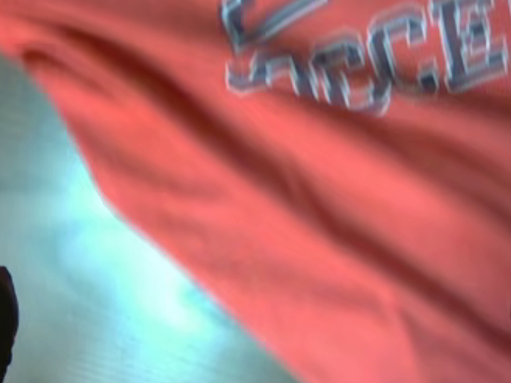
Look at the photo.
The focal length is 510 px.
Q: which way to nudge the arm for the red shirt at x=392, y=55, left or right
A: Right.
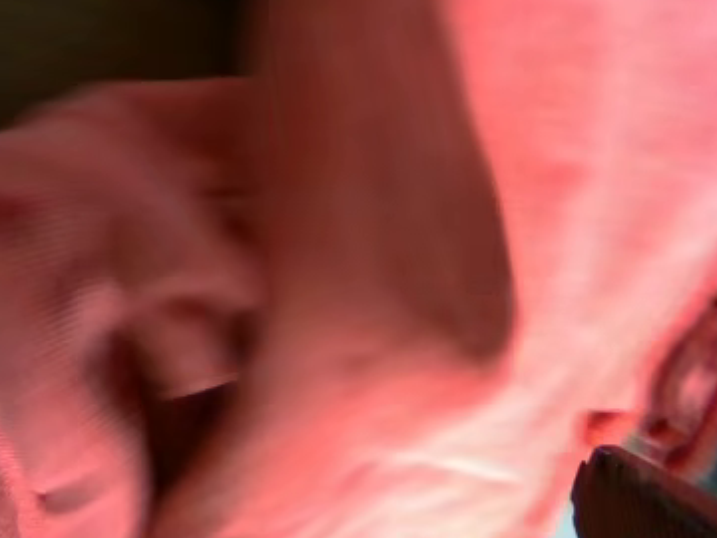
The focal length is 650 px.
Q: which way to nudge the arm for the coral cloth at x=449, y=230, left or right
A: Right.
